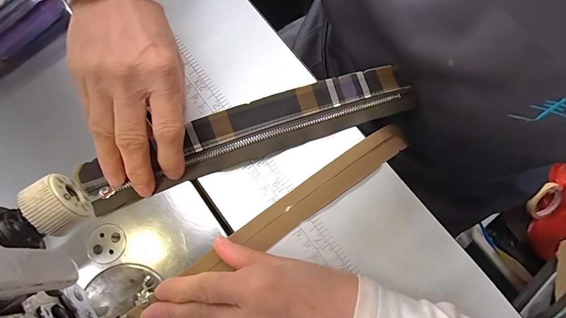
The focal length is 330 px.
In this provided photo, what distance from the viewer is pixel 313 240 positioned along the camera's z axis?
0.230 metres

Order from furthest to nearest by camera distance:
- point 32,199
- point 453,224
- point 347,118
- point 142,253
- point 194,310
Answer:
point 453,224 > point 142,253 > point 347,118 > point 194,310 > point 32,199

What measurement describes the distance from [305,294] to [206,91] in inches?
6.52

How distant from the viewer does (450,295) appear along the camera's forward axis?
222 millimetres

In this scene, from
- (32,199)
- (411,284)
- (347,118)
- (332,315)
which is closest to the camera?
(32,199)

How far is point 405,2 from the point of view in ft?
0.630

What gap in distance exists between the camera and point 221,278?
190 millimetres

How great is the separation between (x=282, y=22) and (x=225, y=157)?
1036 millimetres

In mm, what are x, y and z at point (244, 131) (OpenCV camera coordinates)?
(-28, -20, 239)

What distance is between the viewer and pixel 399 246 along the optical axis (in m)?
0.230

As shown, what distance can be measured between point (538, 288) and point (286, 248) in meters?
0.450

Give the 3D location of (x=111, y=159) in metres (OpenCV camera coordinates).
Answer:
(-0.114, 0.001, 0.218)

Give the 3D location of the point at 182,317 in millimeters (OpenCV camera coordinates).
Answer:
(-63, 99, 203)

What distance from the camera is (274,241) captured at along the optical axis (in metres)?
0.229

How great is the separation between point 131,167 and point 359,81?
0.177 meters

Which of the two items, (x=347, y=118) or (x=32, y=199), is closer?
(x=32, y=199)

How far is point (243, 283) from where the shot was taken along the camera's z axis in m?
0.179

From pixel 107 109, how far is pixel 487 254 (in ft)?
3.101

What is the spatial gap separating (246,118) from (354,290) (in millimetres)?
135

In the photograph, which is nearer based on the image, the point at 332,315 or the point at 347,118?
the point at 332,315

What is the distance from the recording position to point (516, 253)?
815 millimetres

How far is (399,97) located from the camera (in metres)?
0.257

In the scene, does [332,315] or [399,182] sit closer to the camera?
[332,315]
